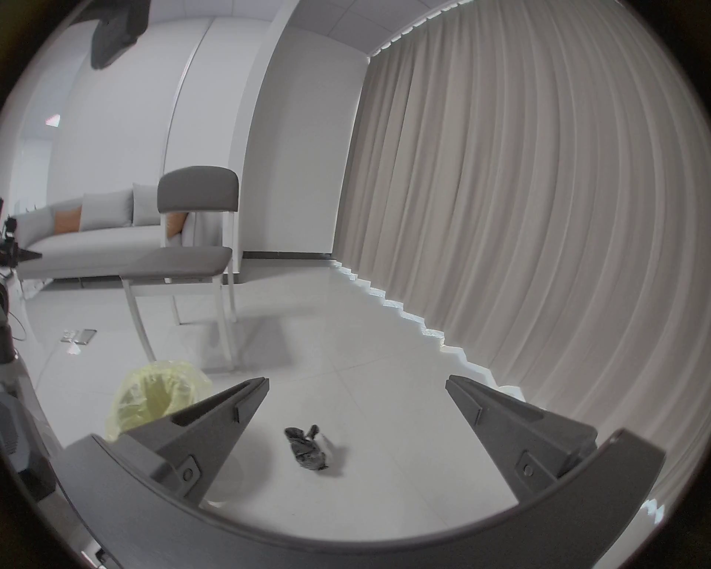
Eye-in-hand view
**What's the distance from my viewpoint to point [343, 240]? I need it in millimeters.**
2294

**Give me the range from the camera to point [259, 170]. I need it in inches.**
68.1

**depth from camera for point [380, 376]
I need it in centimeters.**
82.6

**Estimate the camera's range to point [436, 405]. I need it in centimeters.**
69.9

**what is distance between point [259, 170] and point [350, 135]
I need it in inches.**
47.2

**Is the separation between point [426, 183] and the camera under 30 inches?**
No

